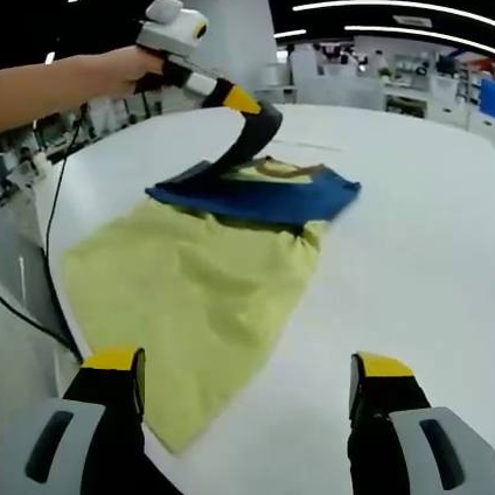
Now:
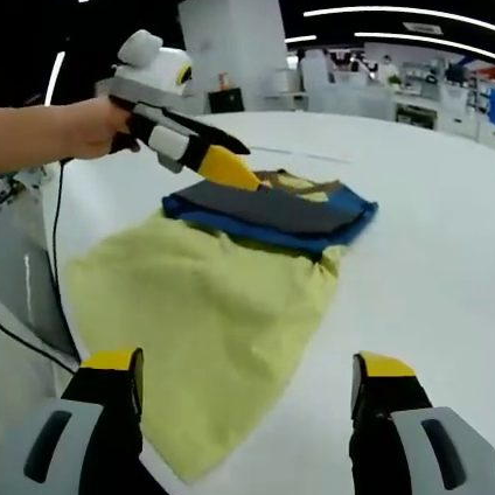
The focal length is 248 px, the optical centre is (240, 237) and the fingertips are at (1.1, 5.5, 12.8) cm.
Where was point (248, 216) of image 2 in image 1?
[233, 199]
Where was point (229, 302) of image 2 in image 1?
[215, 277]
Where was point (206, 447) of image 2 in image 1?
[192, 412]
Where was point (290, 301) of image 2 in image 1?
[273, 273]
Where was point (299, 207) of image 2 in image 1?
[283, 189]
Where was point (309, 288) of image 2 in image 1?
[292, 260]
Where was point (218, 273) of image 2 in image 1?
[205, 252]
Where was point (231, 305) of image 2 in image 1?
[218, 279]
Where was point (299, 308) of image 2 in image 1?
[282, 279]
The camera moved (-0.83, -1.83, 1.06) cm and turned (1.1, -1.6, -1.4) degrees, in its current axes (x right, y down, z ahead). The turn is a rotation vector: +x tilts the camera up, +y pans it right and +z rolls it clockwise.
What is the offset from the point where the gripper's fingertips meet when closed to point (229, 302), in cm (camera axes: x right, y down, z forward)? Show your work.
Match in image 1: (215, 277)
Lens distortion: too large to triangulate
Depth: about 22.0 cm
Right of the camera = (x - centre x) * depth / focal length = (229 - 240) * 22.0 / 248 = -1.0 cm
Down from the camera = (y - centre y) * depth / focal length = (302 - 237) * 22.0 / 248 = 5.8 cm
Offset = (right, down, depth) - fingertips = (-1.0, 5.8, 22.0) - (1.1, 5.5, 12.8) = (-2.1, 0.3, 9.2) cm
Between the fingers? no
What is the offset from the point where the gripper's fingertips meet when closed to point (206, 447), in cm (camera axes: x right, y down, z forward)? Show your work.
Match in image 1: (192, 412)
Lens distortion: too large to triangulate
Depth: about 12.2 cm
Right of the camera: about -2.3 cm
Down from the camera: about 14.1 cm
Offset = (right, down, depth) - fingertips = (-2.3, 14.1, 12.2) - (1.1, 5.5, 12.8) = (-3.4, 8.6, -0.6) cm
Between the fingers? no
